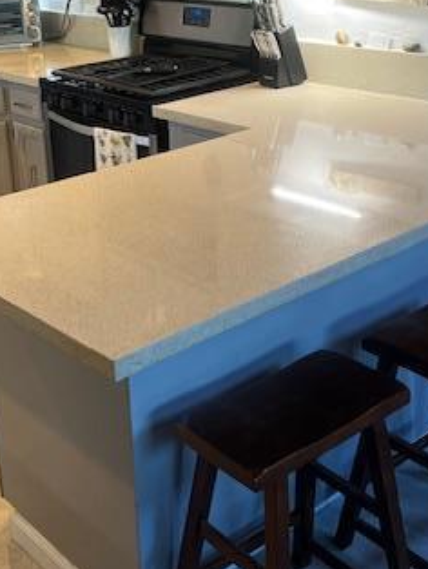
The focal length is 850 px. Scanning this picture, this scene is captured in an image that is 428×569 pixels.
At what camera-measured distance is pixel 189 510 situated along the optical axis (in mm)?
1815

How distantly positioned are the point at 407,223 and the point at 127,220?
2.03ft

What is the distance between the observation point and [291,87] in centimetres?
314

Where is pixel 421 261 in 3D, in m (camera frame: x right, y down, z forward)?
(0.55, -0.06, 2.31)

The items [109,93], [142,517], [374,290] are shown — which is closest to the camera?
[142,517]

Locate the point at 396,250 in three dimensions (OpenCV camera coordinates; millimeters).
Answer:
(384, -73, 1826)

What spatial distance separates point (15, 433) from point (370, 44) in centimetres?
183

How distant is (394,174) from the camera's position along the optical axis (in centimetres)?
219

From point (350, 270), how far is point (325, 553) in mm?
710

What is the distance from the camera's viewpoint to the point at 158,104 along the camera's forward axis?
3.02 metres

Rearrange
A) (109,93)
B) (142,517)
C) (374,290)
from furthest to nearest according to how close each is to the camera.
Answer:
(109,93) → (374,290) → (142,517)

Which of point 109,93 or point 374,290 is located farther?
point 109,93

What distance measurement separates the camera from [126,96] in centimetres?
312

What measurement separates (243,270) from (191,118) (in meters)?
1.33

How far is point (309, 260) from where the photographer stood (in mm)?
1705

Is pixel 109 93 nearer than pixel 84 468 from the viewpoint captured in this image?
No

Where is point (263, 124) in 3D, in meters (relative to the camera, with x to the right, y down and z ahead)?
(0.16, -0.51, 2.70)

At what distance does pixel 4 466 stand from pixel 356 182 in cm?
116

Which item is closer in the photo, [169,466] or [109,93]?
[169,466]

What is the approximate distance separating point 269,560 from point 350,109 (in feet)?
5.41

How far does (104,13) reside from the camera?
3.81 m

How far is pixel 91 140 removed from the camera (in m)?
3.34

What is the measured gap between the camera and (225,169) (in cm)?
228
